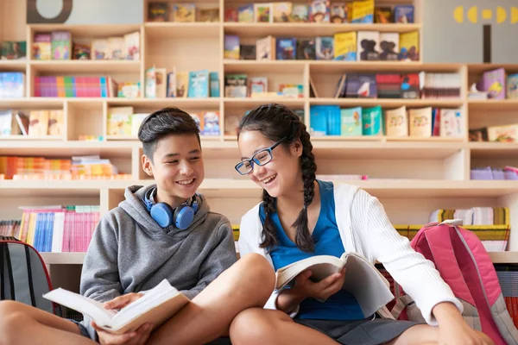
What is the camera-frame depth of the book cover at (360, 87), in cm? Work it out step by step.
Edge pixels: (344, 85), (376, 85)
Actual size across the view ≈ 24.0 cm
Size in the image = 376 - 344 = 32 px
Focal length ≈ 540 px
Depth = focal length * actual size / size in the image = 540 * 24.0 / 32 = 405.0 cm
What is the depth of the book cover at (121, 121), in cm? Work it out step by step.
Edge pixels: (119, 106), (119, 136)
Actual size across the view ≈ 22.0 cm
Size in the image = 136 - 106 = 30 px
Depth = focal length * actual size / size in the image = 540 * 22.0 / 30 = 396.0 cm
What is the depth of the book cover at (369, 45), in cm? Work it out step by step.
Edge pixels: (368, 31), (368, 60)
Actual size across the view ≈ 21.8 cm
Size in the image = 60 - 31 = 29 px
Depth = focal length * actual size / size in the image = 540 * 21.8 / 29 = 405.9 cm
